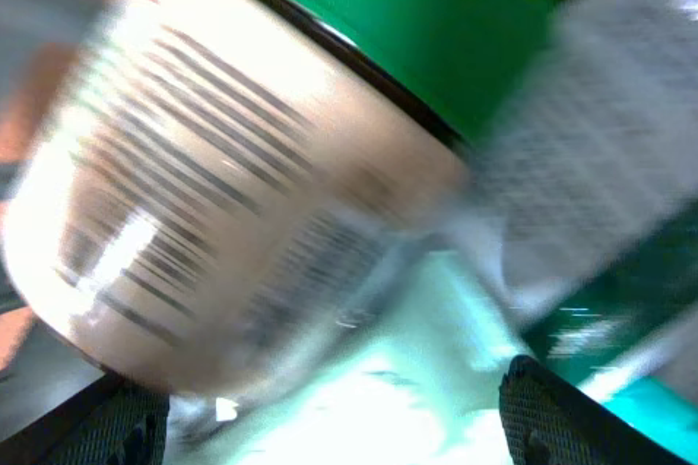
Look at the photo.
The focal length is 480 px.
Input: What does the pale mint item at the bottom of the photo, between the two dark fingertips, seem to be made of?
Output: It seems to be made of shiny, thin plastic.
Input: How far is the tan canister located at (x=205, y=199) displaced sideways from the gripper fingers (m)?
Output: 0.019m to the left
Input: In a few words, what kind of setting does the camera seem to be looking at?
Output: A close-up jumble of packaged items
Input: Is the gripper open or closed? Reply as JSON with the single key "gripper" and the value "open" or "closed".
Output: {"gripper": "open"}
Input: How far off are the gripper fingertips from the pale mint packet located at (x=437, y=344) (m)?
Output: 0.024m
